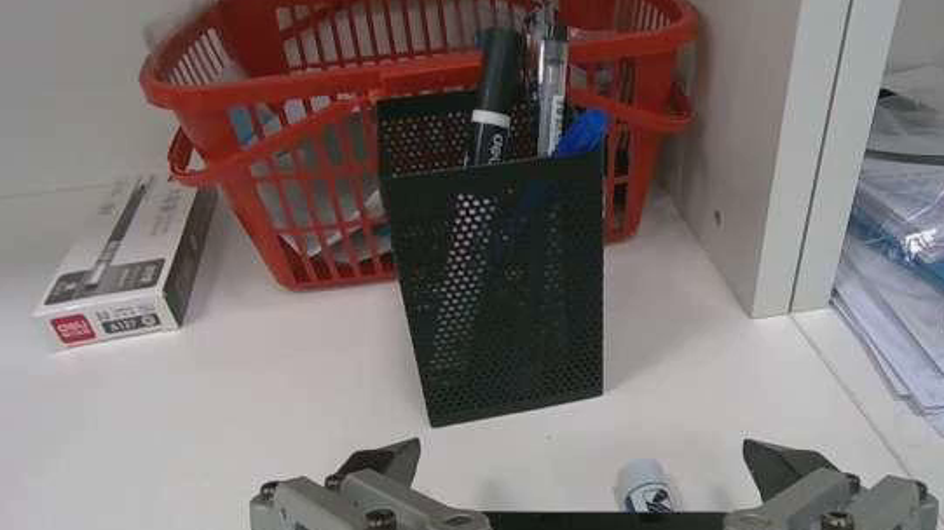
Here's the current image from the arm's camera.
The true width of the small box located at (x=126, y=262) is 2.7 in.
